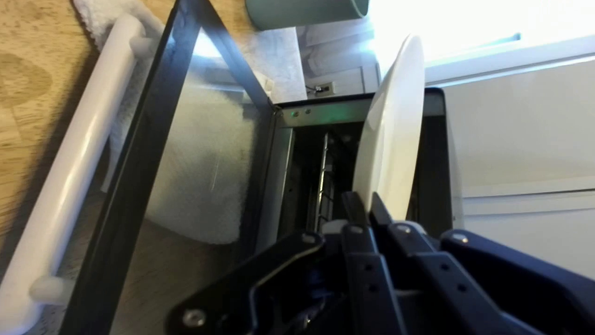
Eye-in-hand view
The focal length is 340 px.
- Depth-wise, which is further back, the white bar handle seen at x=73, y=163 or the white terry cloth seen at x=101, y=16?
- It would be the white terry cloth.
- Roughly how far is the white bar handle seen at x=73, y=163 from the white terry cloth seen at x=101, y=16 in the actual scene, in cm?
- roughly 11.1 cm
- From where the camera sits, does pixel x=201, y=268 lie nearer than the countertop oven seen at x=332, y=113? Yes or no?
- Yes.
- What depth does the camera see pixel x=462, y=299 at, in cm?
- About 8.3 cm.
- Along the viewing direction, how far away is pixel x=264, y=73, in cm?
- That's 42.9 cm.
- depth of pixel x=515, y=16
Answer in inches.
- 68.3 in.
